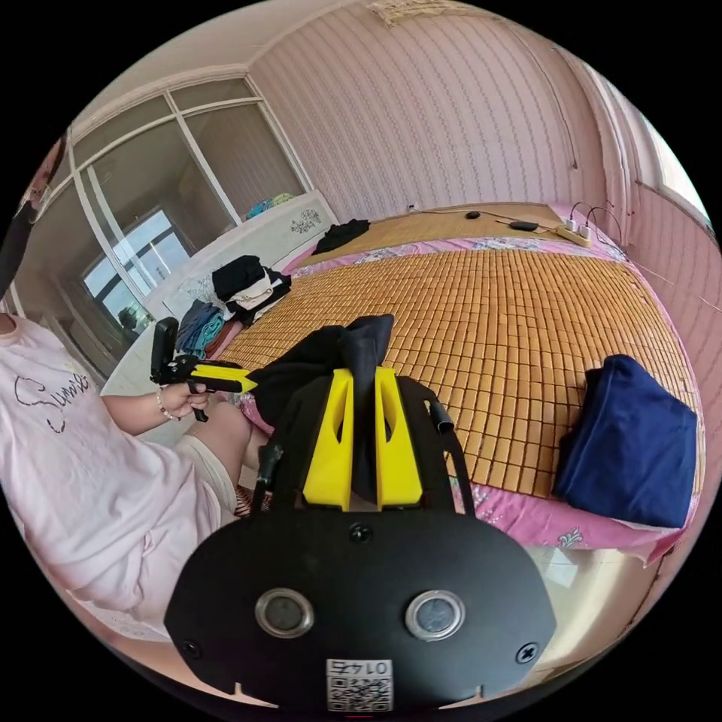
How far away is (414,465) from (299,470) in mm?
39

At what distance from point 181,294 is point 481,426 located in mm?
1636

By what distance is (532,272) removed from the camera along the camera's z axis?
48.3cm

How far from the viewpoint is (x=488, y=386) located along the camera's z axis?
0.341 metres

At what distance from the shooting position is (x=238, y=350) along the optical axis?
34.90 inches

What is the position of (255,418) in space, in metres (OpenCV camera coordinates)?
(-0.321, 0.149, 0.583)

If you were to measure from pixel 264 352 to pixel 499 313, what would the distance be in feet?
2.540

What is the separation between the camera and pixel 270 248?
1418mm

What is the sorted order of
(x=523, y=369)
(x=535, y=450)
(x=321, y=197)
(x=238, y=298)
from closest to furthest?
1. (x=535, y=450)
2. (x=523, y=369)
3. (x=238, y=298)
4. (x=321, y=197)

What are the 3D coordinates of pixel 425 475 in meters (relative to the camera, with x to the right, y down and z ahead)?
(0.021, 0.035, 0.063)

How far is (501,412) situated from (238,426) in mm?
675

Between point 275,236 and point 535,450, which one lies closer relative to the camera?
point 535,450

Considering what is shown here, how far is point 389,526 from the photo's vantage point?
45 millimetres

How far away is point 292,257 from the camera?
156.2 cm

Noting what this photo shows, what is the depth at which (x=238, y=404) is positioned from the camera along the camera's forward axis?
64.9 centimetres

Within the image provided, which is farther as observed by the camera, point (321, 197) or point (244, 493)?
point (321, 197)

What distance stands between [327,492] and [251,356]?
84.0cm

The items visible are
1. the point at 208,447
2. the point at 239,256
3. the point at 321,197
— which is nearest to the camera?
the point at 208,447

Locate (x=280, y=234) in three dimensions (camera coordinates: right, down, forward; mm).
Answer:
(-658, -1102, 1454)

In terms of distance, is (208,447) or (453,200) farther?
(453,200)

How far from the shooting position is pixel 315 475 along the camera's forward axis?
0.209 ft

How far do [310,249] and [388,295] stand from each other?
1.340 meters

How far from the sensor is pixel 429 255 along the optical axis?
783 mm
